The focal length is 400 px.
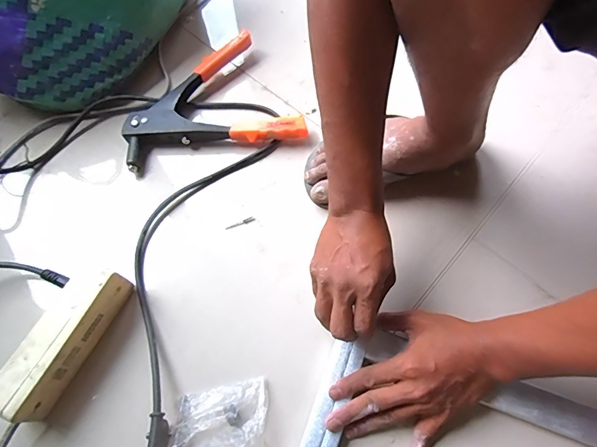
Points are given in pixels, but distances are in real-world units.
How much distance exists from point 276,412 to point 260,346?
7.0 centimetres

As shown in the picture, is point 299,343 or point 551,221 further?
point 551,221

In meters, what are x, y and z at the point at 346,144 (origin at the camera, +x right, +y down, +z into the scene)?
(0.044, -0.072, 0.366)

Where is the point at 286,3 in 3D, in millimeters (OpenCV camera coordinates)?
(-19, -379, 700)

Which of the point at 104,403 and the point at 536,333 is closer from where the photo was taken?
the point at 536,333

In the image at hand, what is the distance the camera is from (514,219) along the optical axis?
51.1 centimetres

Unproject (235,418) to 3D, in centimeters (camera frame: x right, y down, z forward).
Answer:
(-6.3, 19.9, 41.8)

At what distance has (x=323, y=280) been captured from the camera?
389 mm

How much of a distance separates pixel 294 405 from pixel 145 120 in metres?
0.41

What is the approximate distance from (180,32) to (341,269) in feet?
1.68

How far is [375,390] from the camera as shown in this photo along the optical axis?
0.40 m

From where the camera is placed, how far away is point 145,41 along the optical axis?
608 millimetres

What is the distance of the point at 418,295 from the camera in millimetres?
476

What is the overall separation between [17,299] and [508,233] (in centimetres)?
61.7

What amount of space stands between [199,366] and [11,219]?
478mm

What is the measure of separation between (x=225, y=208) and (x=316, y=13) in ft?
0.91

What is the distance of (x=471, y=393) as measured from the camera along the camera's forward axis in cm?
38.5

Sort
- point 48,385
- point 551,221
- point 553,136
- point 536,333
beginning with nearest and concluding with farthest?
point 536,333, point 48,385, point 551,221, point 553,136

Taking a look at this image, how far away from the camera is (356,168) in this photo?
14.85 inches

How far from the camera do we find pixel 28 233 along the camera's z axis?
2.491ft

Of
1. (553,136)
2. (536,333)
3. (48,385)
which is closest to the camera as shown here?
(536,333)

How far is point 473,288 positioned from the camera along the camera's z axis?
1.543 ft
